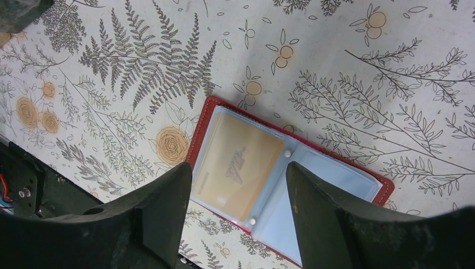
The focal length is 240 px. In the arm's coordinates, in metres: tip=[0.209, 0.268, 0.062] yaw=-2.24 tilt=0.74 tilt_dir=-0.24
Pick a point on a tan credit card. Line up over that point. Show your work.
Tan credit card: at (243, 149)
Where the gripper would land: (260, 147)
Offset right in the image ≈ -0.015 m
Offset up in the image ≈ -0.003 m
Image right, in the arm's axes = (cos(yaw), sin(yaw)) = (cos(-2.24), sin(-2.24)) = (-0.620, -0.784)
Image up, in the arm's axes = (-sin(yaw), cos(yaw)) = (0.784, -0.620)
Move = offset right × image right + offset up × image up = -0.015 × (-0.620, -0.784) + (-0.003) × (0.784, -0.620) = (0.007, 0.014) m
Target = tip + move = (0.209, 0.268) + (0.007, 0.014) = (0.216, 0.282) m
Length of the move = √(0.007² + 0.014²) = 0.016 m
Lined up already (within 0.02 m)? 0.016 < 0.02, so yes
